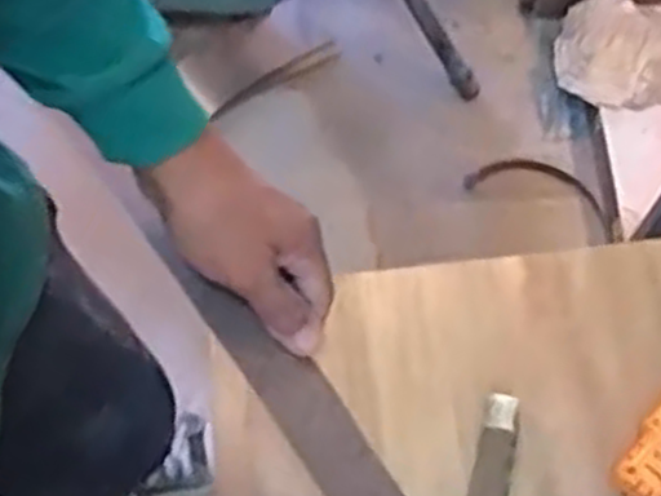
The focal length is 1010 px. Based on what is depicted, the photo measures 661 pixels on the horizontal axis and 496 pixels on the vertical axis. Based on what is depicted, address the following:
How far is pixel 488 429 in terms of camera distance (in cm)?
76.7

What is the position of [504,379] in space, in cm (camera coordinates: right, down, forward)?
(14.4, 10.6, 82.9)

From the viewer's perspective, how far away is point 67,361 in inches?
28.74

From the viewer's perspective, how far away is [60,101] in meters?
0.519

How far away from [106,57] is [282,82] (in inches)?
43.16

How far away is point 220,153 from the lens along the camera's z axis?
1.760ft

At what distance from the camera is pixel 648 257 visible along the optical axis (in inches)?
32.10

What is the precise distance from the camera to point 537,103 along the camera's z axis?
5.006ft

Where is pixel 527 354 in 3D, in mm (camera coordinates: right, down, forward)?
(163, 86, 826)

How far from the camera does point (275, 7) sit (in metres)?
1.635

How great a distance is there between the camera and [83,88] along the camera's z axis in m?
0.503

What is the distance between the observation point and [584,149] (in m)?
1.480

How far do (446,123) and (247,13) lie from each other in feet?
1.173

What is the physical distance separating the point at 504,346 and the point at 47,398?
1.174ft

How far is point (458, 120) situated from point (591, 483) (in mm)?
836

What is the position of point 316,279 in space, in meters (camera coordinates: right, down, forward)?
(-0.007, 0.018, 0.609)
